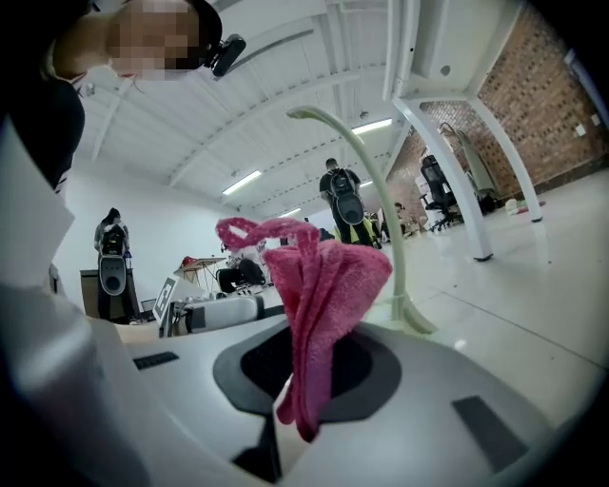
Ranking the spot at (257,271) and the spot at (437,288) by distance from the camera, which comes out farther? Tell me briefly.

I think the spot at (257,271).

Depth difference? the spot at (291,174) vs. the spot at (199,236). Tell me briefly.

Something like 111 cm.

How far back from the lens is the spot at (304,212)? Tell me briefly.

It's roughly 652 cm from the lens.

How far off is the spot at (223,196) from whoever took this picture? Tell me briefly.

The spot at (223,196) sits about 411 cm away.

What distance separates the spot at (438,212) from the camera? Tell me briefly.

226 cm.

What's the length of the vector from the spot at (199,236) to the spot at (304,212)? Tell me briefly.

I'd say 444 cm.

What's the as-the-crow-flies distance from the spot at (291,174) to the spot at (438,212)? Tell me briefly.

About 404 cm apart.

